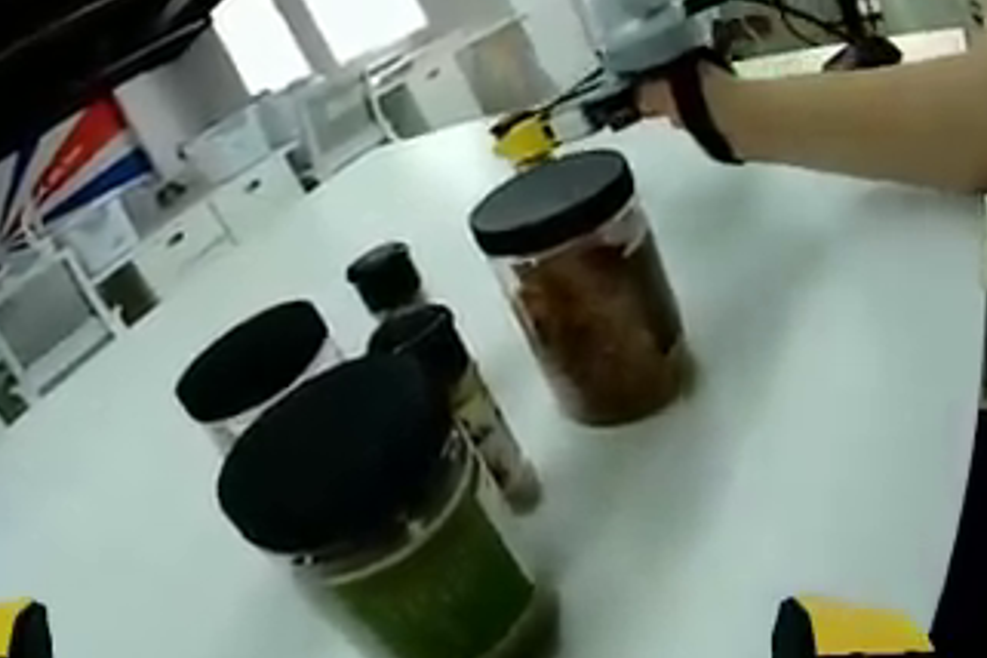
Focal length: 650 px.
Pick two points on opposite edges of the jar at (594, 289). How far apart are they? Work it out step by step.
Real size ~ 7.4 cm
Opposite edges: (523, 326), (658, 258)
Size in the image = sqrt((658 - 523)**2 + (326 - 258)**2) = 151 px
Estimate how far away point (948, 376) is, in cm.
22.2
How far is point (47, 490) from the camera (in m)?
0.633
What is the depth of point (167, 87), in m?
6.106
